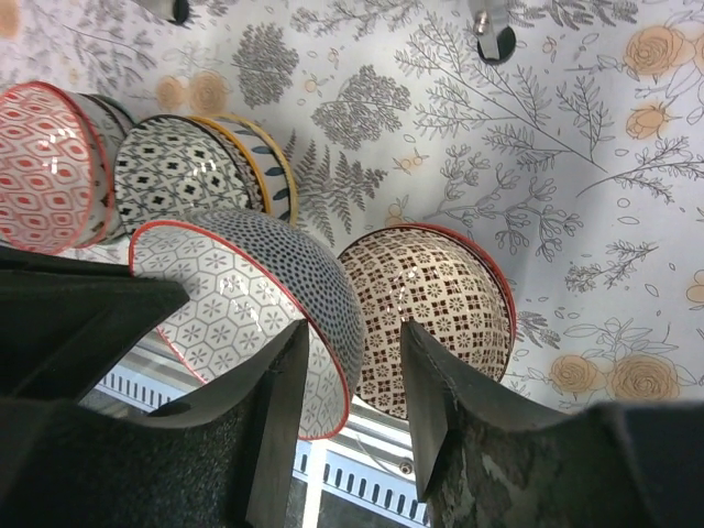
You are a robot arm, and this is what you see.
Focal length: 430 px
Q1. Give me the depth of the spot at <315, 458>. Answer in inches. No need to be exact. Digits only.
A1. 15

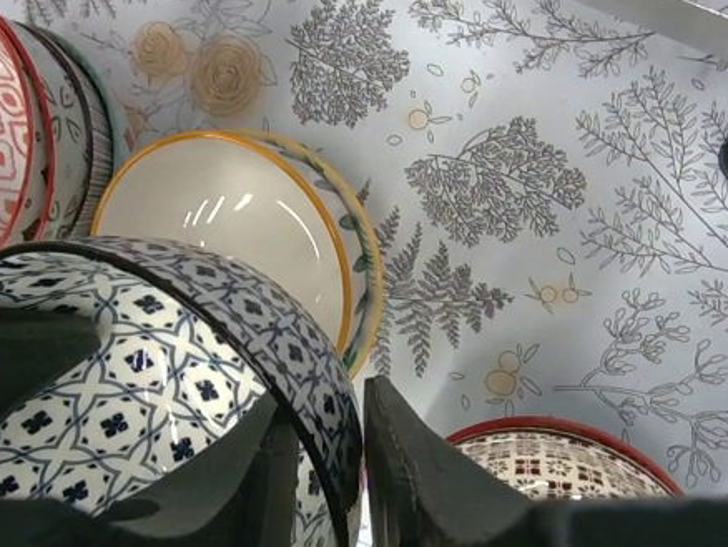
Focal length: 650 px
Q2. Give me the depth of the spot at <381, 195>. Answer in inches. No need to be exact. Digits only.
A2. 12

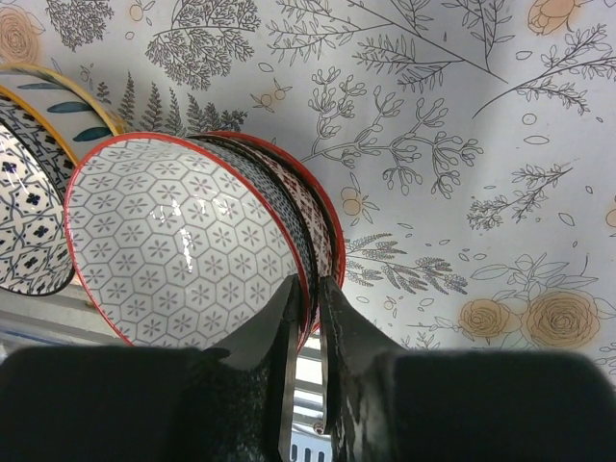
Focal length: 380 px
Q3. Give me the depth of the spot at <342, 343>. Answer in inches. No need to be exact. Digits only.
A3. 3

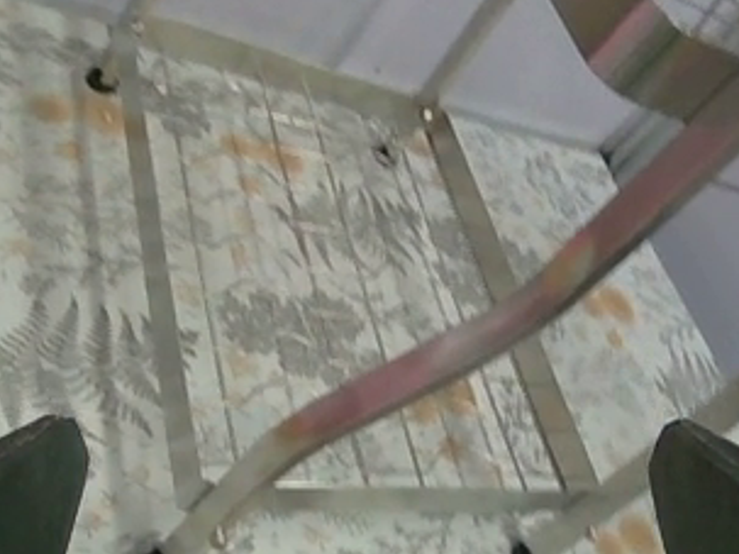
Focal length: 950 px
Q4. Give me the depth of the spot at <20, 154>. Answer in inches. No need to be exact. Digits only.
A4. 25

